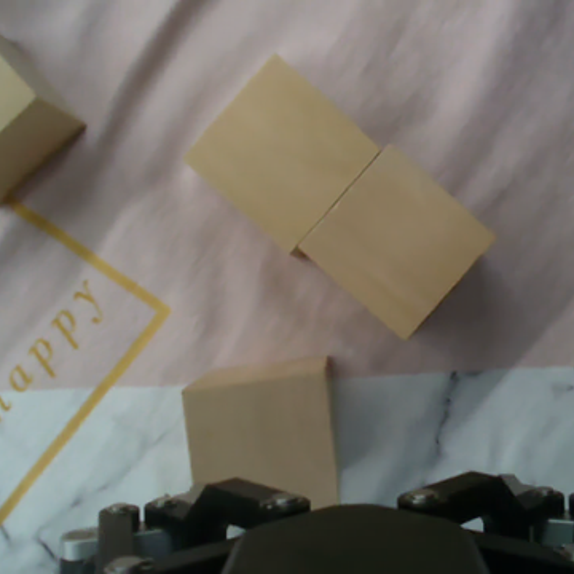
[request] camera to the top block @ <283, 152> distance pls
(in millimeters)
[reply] Looks like 299 mm.
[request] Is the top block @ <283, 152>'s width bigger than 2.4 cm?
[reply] yes
